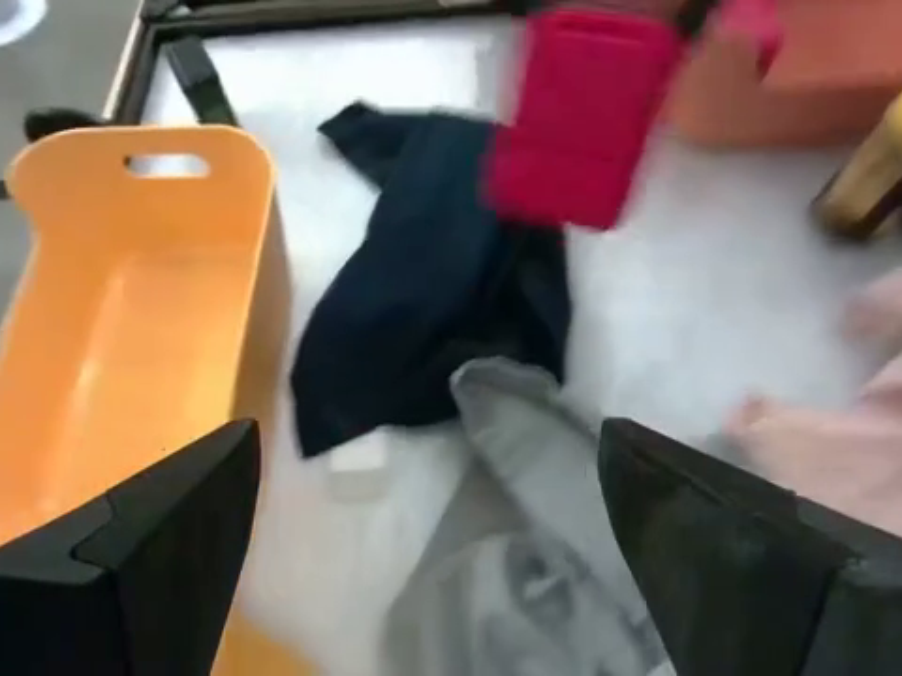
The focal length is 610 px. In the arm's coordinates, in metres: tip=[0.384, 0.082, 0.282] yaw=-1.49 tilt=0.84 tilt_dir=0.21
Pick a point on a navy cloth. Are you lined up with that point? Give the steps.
Navy cloth: at (444, 297)
Going straight down, the gripper lands at: (469, 588)
Error right in the picture ≈ -0.004 m
Error up in the picture ≈ 0.185 m
Picture right, in the arm's axes = (cos(yaw), sin(yaw)) = (cos(-1.49), sin(-1.49)) = (0.081, -0.997)
Picture up, in the arm's axes = (-sin(yaw), cos(yaw)) = (0.997, 0.081)
Move = error right × picture right + error up × picture up = -0.004 × (0.081, -0.997) + 0.185 × (0.997, 0.081) = (0.184, 0.019) m
Goal = tip + move = (0.384, 0.082) + (0.184, 0.019) = (0.568, 0.101) m
Distance to move = √(0.184² + 0.019²) = 0.185 m
Lined up (within 0.02 m)? 0.185 ≥ 0.02, so no
